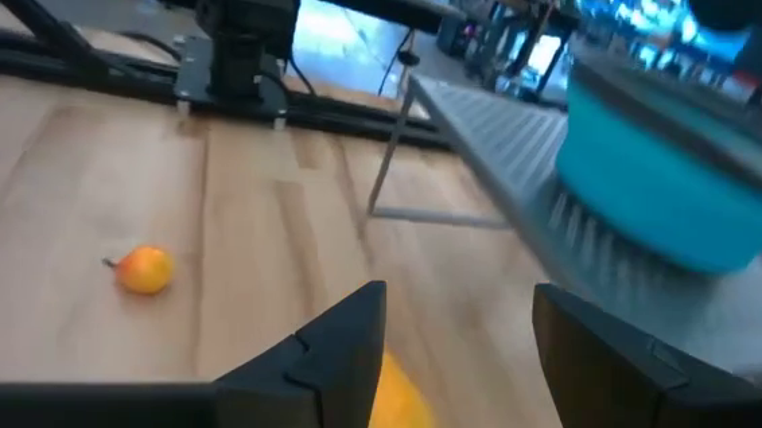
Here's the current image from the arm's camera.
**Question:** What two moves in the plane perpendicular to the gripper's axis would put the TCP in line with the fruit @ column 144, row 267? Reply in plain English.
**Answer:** To center the fruit @ column 144, row 267 on the tool axis, the gripper moves 0.199 metres left and 0.073 metres down.

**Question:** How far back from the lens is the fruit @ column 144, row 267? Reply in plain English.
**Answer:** The fruit @ column 144, row 267 appears at a camera distance of 0.289 metres.

